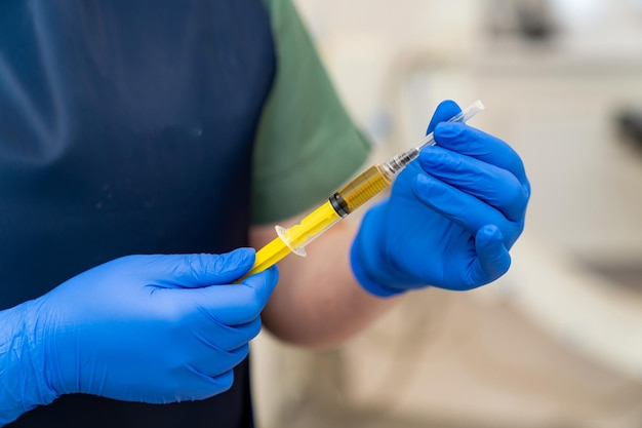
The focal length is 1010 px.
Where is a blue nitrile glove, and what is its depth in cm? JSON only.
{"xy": [445, 216], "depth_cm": 58.5}
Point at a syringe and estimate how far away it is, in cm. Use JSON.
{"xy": [344, 200], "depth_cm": 59.0}
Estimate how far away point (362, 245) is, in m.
0.68
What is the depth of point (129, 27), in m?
0.64
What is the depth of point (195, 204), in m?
0.65
